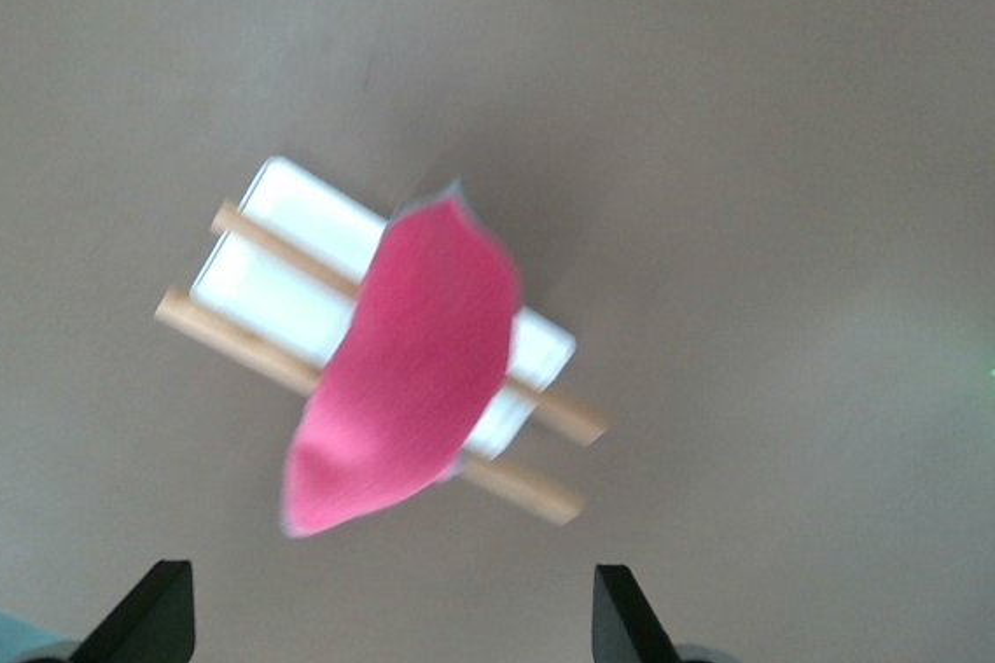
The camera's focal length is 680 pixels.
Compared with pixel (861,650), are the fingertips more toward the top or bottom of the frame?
top
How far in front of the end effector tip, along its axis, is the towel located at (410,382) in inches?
about 5.8 inches
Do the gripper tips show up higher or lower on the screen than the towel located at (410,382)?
lower
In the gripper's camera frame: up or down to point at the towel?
up
